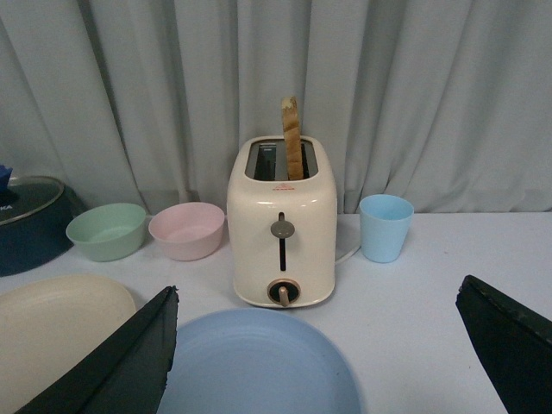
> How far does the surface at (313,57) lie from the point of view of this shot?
17.9 inches.
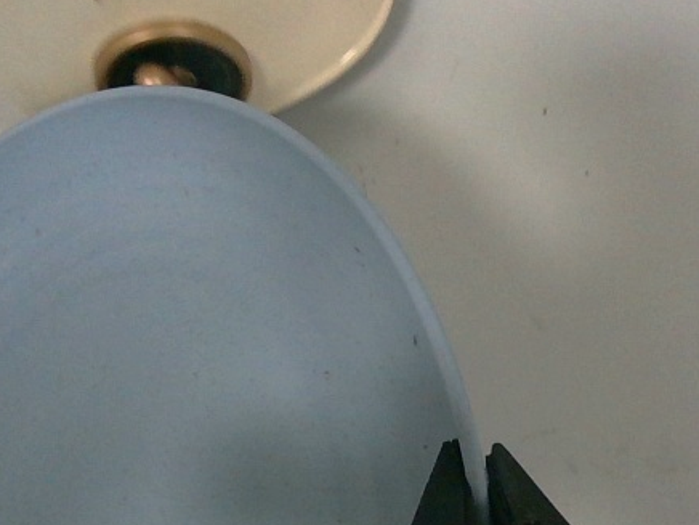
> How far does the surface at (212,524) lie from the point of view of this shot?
5.1 inches.
